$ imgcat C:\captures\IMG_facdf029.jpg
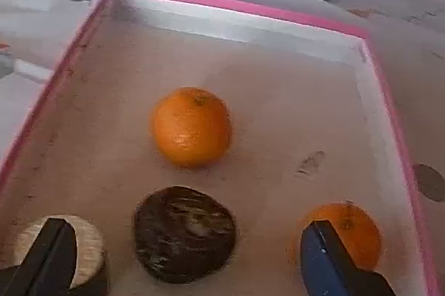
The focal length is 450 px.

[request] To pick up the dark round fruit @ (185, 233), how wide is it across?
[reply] approx. 4.3 cm
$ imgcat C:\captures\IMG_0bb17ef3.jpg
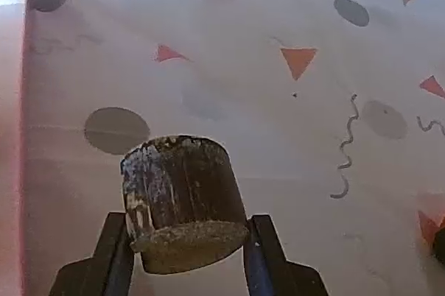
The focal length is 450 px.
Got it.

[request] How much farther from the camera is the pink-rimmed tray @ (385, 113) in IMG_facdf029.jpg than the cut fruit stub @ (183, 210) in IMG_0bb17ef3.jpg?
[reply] 13.6 cm
